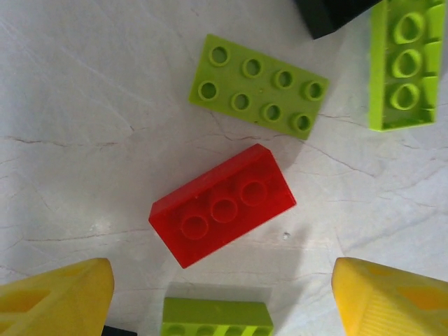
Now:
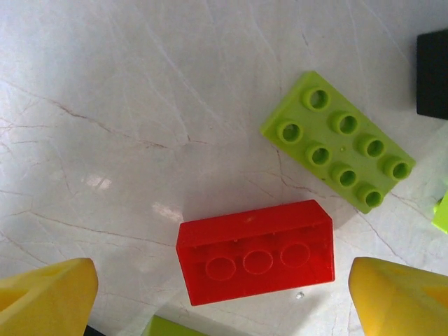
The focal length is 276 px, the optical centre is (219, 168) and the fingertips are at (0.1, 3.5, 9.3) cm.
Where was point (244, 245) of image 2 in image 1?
[207, 200]
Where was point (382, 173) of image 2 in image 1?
[303, 99]
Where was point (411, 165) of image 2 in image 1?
[325, 83]
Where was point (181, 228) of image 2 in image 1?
[153, 206]
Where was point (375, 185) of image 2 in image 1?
[301, 111]
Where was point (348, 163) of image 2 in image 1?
[270, 100]
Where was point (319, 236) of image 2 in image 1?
[267, 169]
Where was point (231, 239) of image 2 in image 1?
[192, 196]
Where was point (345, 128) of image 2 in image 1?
[255, 71]
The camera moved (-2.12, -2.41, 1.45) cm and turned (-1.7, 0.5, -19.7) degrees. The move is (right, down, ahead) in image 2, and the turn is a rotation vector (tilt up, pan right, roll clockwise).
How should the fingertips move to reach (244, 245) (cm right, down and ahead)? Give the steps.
Match in image 1: (207, 200)
Lens distortion: small
With the camera's turn undone = (207, 200) rotated by (1.7, -0.5, 19.7) degrees = (196, 186)
Parallax in y = 186 - 245 = -59 px
Pixels from centre = 186 - 168 = 18 px
Depth = (focal length × move down - pixels from centre × move ahead) / parallax = (276 × (-2.41) - 18 × 1.45) / (-59) = (-665.16 - 26.1) / (-59) = -691.26 / (-59) = 11.7 cm
Right of the camera = (x - centre x) × depth / focal length = (244 - 219) × 11.7 / 276 = 1.1 cm
Down from the camera = (y - centre y) × depth / focal length = (245 - 168) × 11.7 / 276 = 3.3 cm
From the fingertips = (right, down, depth) - fingertips = (1.1, 3.3, 11.7) - (0.1, 3.5, 9.3) = (1.0, -0.2, 2.4) cm
Between the fingers? no
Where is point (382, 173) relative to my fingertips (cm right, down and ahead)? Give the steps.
Match in image 1: (303, 99)
Lens distortion: small
With the camera's turn undone = (303, 99) rotated by (1.7, -0.5, 19.7) degrees = (321, 123)
Parallax in x = 321 - 382 = -61 px
Pixels from centre = 321 - 219 = 102 px
Depth = (focal length × move right - pixels from centre × move ahead) / parallax = (276 × (-2.12) - 102 × 1.45) / (-61) = (-585.12 - 147.9) / (-61) = -733.02 / (-61) = 12.0 cm
Right of the camera = (x - centre x) × depth / focal length = (382 - 219) × 12.0 / 276 = 7.1 cm
Down from the camera = (y - centre y) × depth / focal length = (173 - 168) × 12.0 / 276 = 0.2 cm
From the fingertips = (right, down, depth) - fingertips = (7.1, 0.2, 12.0) - (0.1, 3.5, 9.3) = (7.0, -3.3, 2.7) cm
Between the fingers? no
